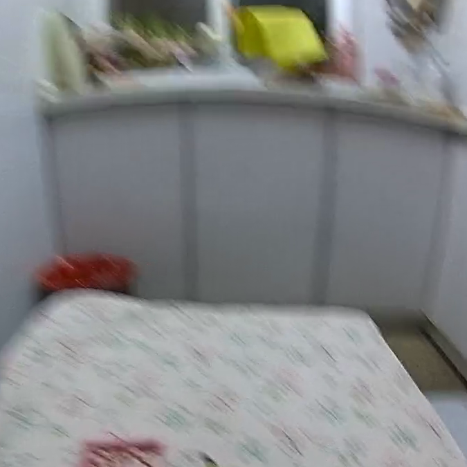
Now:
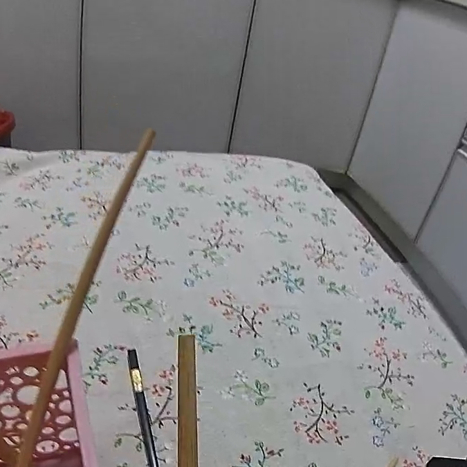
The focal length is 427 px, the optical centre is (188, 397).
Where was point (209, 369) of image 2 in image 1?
out of view
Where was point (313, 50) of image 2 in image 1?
[383, 199]
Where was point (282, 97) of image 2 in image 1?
[360, 246]
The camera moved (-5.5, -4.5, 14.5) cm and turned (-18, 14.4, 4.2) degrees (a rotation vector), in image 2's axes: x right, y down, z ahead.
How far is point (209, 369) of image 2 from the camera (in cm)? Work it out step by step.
In image 1: out of view, so can't triangulate
Estimated depth ~ 32.4 cm
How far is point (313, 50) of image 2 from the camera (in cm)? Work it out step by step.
In image 1: (383, 199)
Lens distortion: too large to triangulate
Estimated depth ~ 78.7 cm
